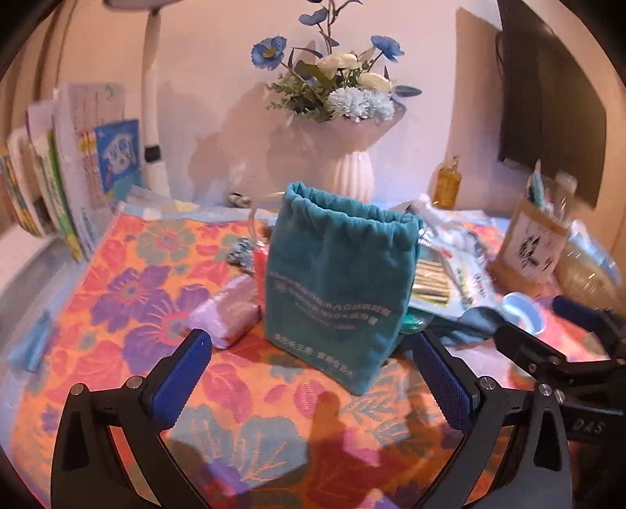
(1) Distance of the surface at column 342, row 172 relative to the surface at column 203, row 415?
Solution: 353 mm
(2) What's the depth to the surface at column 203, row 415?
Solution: 128 mm
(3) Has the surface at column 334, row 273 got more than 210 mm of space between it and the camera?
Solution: no
